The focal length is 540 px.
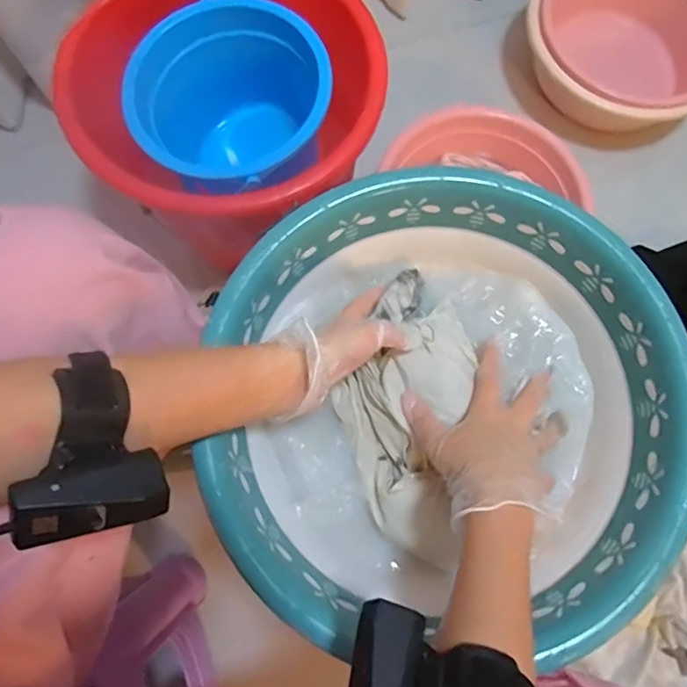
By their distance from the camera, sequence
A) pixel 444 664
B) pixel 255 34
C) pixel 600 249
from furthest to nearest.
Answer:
pixel 255 34
pixel 600 249
pixel 444 664

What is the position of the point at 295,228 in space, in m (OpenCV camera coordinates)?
(-0.038, -0.093, 0.433)

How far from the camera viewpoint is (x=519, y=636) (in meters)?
0.308

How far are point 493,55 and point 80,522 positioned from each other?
1.012m

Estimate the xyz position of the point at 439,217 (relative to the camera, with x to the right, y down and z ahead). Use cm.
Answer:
(8.5, -11.2, 47.0)

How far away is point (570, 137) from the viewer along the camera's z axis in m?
0.918

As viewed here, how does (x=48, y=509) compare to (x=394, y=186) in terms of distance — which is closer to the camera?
(x=48, y=509)

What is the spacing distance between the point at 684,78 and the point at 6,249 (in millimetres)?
1060

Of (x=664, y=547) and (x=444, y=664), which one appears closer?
(x=444, y=664)

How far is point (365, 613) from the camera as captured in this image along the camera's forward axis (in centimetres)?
30.6

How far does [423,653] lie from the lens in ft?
0.980

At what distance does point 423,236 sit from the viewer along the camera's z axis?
19.37 inches

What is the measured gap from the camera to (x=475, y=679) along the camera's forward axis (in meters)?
0.280

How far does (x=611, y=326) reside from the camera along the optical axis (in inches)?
17.76

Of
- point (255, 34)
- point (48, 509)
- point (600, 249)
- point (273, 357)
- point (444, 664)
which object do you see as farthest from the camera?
point (255, 34)

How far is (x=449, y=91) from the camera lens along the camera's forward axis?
3.228ft

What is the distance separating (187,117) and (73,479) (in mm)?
491

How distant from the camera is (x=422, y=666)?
0.970 ft

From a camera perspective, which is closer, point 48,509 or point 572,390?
point 48,509

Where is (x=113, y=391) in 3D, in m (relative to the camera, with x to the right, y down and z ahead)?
(-0.127, 0.026, 0.306)

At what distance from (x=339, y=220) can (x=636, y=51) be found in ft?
2.647

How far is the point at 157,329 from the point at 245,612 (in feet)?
1.580

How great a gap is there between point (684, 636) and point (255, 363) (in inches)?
27.66
